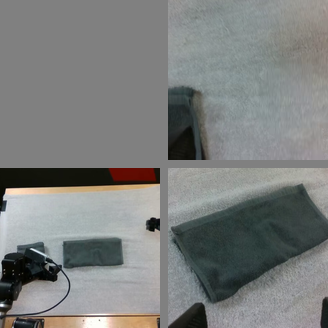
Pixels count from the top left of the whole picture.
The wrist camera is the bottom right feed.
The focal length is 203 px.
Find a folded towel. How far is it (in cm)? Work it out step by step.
Pixel: (252, 239)
Edge pixels: (237, 204), (274, 266)
Size in the image = √((274 − 237)² + (266 − 204)²) = 72 px
Real size ≈ 13.0 cm
Distance from the camera = focal length × real size ÷ size in the image = 203 × 13.0 ÷ 72 = 36.7 cm
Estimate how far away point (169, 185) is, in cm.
34.1
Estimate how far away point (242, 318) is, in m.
0.299
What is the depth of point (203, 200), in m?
0.349
